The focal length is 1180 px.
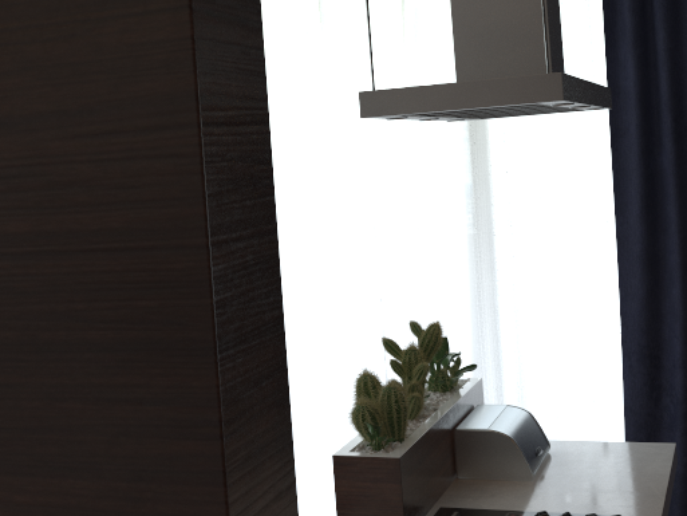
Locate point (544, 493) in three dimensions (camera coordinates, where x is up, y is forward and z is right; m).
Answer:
(-0.64, 3.38, 0.54)

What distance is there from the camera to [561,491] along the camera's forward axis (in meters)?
3.40

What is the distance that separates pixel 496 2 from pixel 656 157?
1545mm

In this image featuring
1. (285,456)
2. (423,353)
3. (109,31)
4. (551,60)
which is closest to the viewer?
(109,31)

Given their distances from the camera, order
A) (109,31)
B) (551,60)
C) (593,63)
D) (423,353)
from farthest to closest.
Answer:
1. (593,63)
2. (423,353)
3. (551,60)
4. (109,31)

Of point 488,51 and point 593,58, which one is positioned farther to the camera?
point 593,58

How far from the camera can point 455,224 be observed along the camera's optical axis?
474 centimetres

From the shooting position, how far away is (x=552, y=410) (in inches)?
183

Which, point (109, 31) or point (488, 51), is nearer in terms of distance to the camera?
point (109, 31)

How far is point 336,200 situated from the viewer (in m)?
4.88

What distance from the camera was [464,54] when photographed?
315 centimetres

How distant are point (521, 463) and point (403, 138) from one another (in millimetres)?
1683

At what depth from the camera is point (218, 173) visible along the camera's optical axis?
0.68m

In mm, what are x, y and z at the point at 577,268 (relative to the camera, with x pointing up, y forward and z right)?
(-34, 4593, 875)

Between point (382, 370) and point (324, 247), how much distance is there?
21.4 inches

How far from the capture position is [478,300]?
184 inches

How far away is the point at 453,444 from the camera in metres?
3.57

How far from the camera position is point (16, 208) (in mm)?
695

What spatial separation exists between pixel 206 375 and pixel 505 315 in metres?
4.10

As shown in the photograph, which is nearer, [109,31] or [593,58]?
[109,31]

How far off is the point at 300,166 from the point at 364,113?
87.9 inches

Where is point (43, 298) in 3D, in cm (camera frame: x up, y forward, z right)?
(-2, 70, -18)

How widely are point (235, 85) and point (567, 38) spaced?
3969 millimetres
